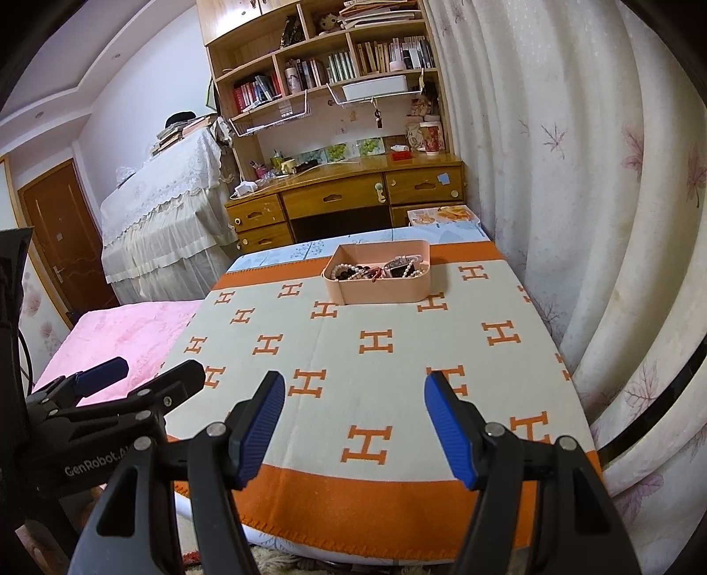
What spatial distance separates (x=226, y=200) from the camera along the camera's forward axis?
134.7cm

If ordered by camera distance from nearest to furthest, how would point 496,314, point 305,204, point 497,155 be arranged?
point 496,314
point 497,155
point 305,204

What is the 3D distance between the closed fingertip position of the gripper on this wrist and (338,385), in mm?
206

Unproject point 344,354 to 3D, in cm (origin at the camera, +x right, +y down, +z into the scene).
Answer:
(-1.3, 6.8, 36.1)

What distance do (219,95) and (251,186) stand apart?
65.1cm

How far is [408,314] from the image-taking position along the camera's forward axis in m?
0.398

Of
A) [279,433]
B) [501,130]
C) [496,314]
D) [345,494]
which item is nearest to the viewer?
[345,494]

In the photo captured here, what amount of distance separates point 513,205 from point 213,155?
1.473 meters

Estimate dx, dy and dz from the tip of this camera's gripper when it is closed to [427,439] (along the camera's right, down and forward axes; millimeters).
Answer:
(72, 100, 114)

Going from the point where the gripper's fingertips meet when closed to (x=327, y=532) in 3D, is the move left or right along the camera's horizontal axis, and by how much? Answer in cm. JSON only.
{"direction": "left", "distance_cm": 2.6}

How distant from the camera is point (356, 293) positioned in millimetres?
429

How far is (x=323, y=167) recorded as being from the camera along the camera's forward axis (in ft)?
4.503

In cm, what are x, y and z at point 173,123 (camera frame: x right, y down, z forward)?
(-116.9, -117.3, 115.4)

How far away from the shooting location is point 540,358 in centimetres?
27.7

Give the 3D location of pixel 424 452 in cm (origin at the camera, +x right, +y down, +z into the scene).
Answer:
(6.9, 14.6, 23.3)

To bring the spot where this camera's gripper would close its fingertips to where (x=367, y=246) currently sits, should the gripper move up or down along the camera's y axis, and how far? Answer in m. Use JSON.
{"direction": "up", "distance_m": 0.149}

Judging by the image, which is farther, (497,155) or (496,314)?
(497,155)

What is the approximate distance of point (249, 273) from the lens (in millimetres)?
631

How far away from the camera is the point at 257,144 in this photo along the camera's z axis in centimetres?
145.8

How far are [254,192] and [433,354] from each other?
1295 millimetres

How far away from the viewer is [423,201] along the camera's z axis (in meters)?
1.091

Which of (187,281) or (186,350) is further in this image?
(187,281)

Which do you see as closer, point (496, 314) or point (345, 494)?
point (345, 494)

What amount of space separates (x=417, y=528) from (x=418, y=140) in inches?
60.79

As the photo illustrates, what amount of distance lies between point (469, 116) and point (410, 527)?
122.6 cm

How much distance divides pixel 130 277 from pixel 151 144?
101.7 centimetres

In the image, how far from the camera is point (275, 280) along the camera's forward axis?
571 mm
